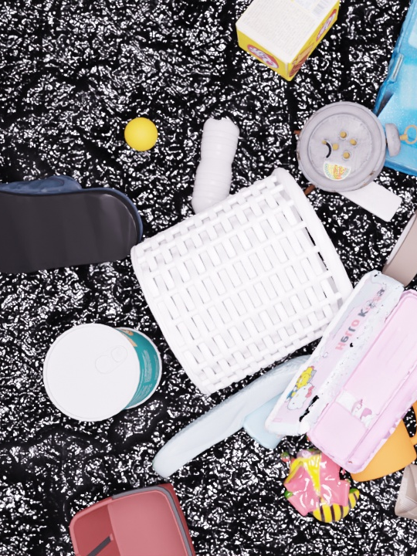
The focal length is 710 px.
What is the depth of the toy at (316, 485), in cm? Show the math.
Edges: (284, 491), (359, 492)
Real size ≈ 8.7 cm
Size in pixels = √((359 − 284)² + (492 − 491)²) = 75 px
Depth = focal length × real size ÷ size in pixels = 710 × 8.7 ÷ 75 = 82.4 cm
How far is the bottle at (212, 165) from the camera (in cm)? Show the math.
Edges: (223, 117), (208, 208)
Real size ≈ 11.1 cm
Size in pixels = √((223 − 208)² + (208 − 117)²) = 92 px
Depth = focal length × real size ÷ size in pixels = 710 × 11.1 ÷ 92 = 85.7 cm
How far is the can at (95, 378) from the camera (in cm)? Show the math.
Edges: (43, 372), (162, 372)
Real size ≈ 13.4 cm
Size in pixels = 162 − 43 = 119 px
Depth = focal length × real size ÷ size in pixels = 710 × 13.4 ÷ 119 = 79.9 cm
